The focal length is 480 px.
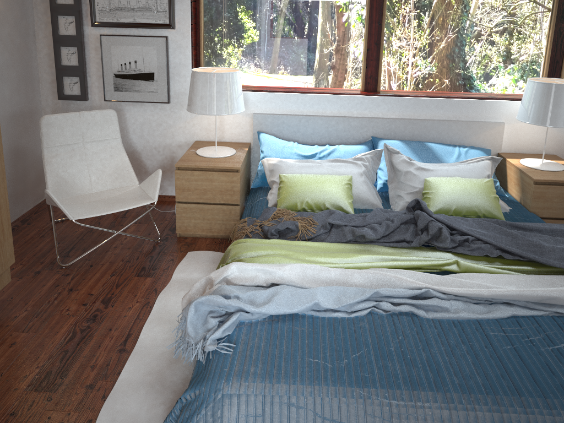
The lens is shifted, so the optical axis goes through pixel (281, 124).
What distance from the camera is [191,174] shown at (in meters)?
3.12

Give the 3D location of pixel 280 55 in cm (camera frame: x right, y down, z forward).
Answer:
(-1, -53, 369)

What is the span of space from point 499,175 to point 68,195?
3.03 meters

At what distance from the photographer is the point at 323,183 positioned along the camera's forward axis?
2946 millimetres

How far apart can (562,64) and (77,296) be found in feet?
11.9

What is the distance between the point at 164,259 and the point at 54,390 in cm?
108

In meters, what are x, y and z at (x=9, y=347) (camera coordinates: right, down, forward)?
(-1.22, 1.00, 2.15)

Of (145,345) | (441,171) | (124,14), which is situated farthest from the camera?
(124,14)

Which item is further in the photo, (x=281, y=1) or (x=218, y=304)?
(x=281, y=1)

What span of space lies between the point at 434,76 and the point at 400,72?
256mm

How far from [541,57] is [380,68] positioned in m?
1.20

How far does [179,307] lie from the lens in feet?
8.03

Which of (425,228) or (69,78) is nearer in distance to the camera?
(425,228)

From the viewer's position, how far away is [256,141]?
145 inches

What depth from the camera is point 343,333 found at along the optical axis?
1838 millimetres

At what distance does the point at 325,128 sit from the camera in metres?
3.62

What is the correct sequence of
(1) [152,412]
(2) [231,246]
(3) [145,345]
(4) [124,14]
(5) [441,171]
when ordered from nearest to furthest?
(1) [152,412] < (3) [145,345] < (2) [231,246] < (5) [441,171] < (4) [124,14]

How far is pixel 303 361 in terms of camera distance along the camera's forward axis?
66.4 inches

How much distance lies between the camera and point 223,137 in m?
3.72

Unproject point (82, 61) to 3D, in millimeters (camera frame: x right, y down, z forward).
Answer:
(-1487, -470, 3590)

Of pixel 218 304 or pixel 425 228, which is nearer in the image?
pixel 218 304

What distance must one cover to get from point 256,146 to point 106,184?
1105 millimetres

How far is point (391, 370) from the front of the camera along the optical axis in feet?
5.42
